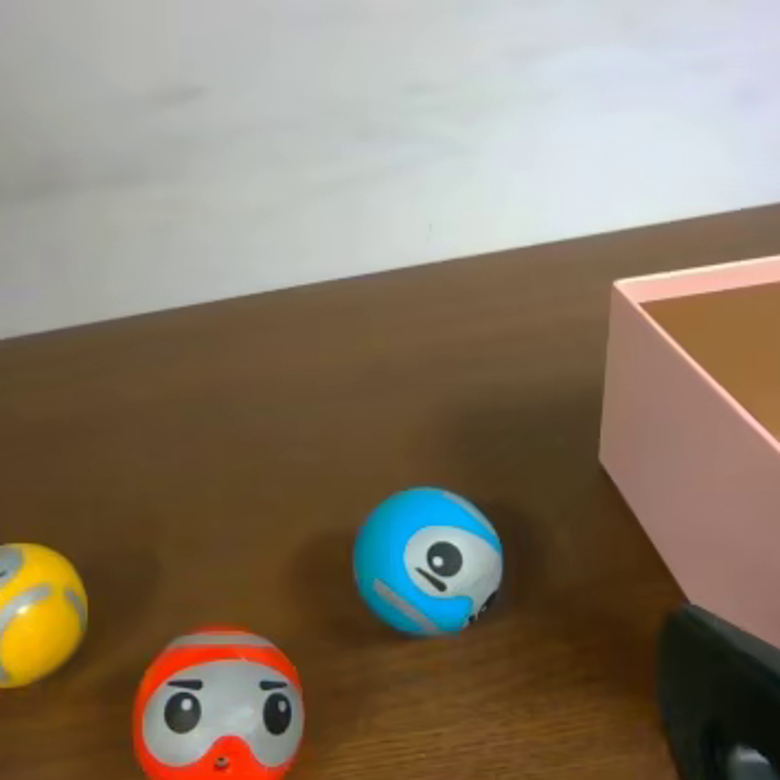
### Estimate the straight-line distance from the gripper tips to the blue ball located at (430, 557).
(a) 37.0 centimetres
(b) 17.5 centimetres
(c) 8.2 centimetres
b

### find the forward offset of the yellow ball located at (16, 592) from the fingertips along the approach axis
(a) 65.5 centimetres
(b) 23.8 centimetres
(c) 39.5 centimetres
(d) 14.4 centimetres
d

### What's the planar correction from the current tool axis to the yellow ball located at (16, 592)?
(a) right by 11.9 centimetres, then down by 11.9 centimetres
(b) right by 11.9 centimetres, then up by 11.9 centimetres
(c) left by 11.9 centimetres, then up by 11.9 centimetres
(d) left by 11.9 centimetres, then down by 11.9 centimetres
d

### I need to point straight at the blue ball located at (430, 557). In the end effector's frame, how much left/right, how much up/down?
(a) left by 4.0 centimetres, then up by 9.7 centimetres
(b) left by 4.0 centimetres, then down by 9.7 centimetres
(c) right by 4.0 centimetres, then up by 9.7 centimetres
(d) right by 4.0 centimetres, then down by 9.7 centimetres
d

